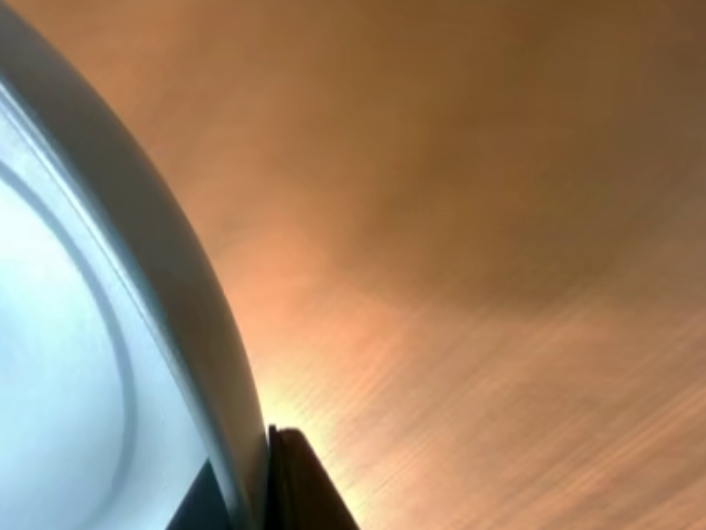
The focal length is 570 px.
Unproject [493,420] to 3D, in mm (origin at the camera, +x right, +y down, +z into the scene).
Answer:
(56, 63, 242)

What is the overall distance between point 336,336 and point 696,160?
15.3 centimetres

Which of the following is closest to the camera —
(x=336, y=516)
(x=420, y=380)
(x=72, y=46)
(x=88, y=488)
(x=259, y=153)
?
(x=336, y=516)

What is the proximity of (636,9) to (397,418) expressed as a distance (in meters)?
0.184

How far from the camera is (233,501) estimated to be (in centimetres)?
6.5

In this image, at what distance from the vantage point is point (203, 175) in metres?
0.284

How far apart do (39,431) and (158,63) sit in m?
0.230

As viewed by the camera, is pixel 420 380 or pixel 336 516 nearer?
pixel 336 516

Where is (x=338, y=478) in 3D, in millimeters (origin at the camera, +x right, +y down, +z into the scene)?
(-8, 98, 267)

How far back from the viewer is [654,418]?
223 millimetres

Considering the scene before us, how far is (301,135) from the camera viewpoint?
10.40 inches

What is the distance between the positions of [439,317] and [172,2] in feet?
0.694

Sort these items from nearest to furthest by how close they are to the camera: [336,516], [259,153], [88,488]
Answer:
1. [336,516]
2. [88,488]
3. [259,153]

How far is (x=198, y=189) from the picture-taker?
0.286 m

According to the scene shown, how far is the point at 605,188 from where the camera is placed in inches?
8.79

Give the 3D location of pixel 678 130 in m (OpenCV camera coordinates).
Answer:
(0.114, -0.048, 0.215)

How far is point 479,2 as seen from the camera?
234 millimetres

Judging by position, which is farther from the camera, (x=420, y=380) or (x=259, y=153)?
(x=259, y=153)

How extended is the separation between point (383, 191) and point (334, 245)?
33 millimetres

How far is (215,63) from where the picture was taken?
27.8 centimetres

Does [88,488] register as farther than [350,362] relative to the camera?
No

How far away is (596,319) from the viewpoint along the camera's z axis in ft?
0.745

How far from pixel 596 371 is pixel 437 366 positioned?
59 mm
